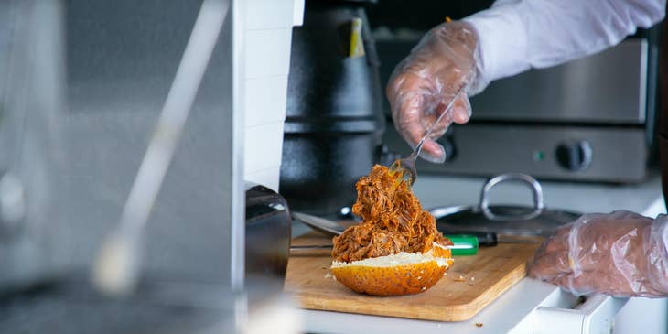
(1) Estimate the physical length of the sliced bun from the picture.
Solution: about 0.3 ft
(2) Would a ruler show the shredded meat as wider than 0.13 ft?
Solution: yes
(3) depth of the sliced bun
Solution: about 4.0 ft
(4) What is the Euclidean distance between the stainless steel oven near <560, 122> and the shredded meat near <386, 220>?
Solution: about 2.7 ft
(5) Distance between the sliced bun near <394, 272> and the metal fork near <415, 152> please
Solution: about 0.9 ft
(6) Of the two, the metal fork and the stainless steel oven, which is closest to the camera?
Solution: the metal fork
